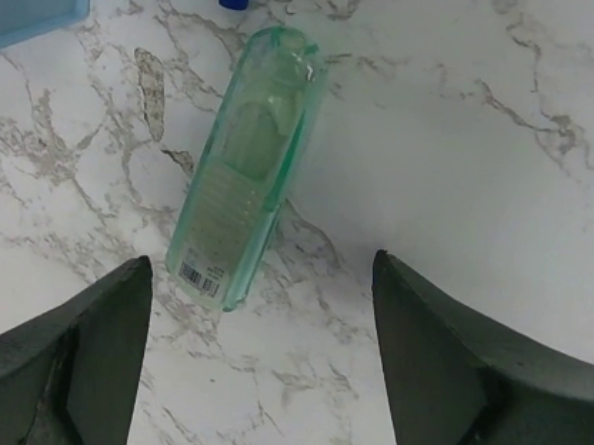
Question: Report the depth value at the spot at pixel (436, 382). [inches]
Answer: ~3.8 in

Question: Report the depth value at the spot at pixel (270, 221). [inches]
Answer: ~5.9 in

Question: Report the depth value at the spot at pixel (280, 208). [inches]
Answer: ~6.2 in

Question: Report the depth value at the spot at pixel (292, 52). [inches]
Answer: ~4.9 in

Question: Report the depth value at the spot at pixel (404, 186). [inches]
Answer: ~5.5 in

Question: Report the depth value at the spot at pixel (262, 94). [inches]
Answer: ~5.1 in

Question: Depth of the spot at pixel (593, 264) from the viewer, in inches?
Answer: ~5.2 in

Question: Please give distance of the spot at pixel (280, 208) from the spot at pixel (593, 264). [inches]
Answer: ~3.1 in

